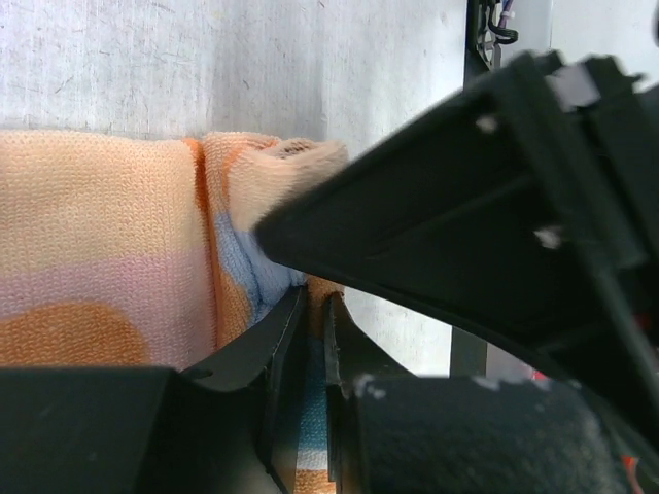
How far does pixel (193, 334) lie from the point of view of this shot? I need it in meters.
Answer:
0.14 meters
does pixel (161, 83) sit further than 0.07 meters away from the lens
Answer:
Yes
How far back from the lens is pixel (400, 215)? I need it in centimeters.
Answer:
11 centimeters
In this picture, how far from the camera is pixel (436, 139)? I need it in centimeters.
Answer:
10 centimeters
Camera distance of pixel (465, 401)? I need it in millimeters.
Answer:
32 millimeters
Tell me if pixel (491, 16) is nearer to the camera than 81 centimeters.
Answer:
Yes
